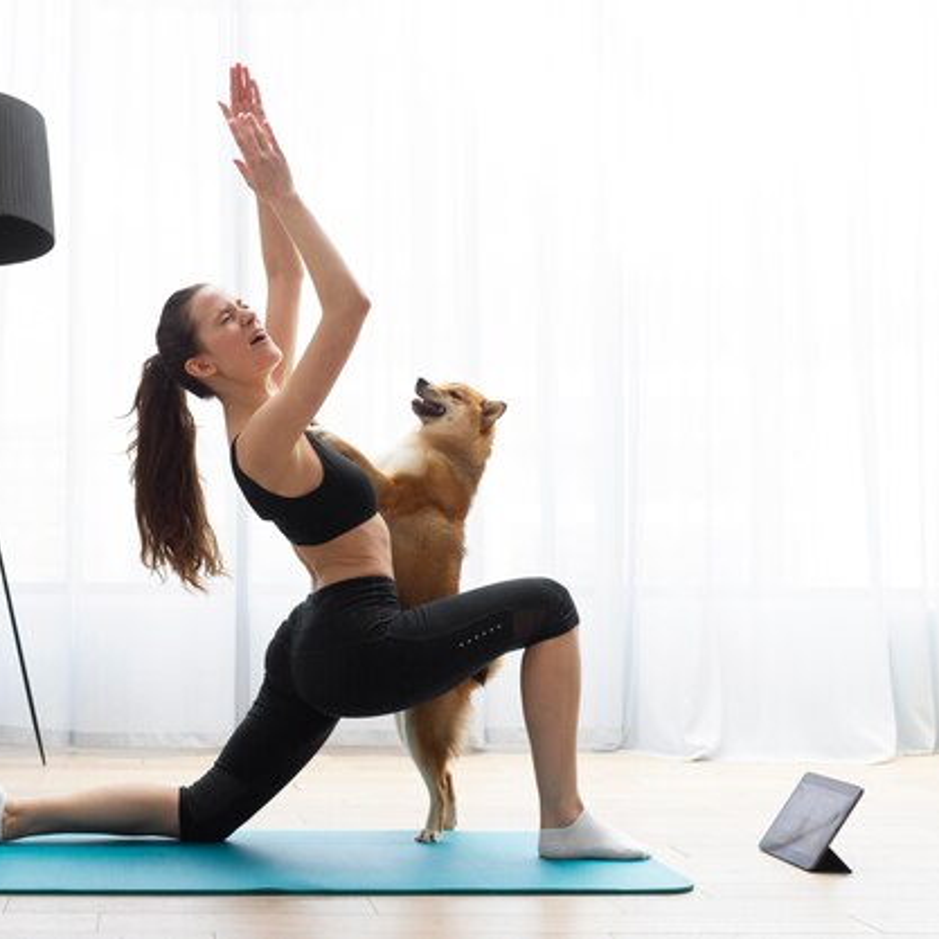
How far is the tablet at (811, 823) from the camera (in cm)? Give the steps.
Endpoints: (827, 775), (801, 870)
Real size ~ 16.3 cm
Apparent size = sqrt((827 - 801)**2 + (870 - 775)**2) = 98 px
Focal length ~ 1470 px
Distance = focal length * real size / apparent size = 1470 * 16.3 / 98 = 244.5 cm
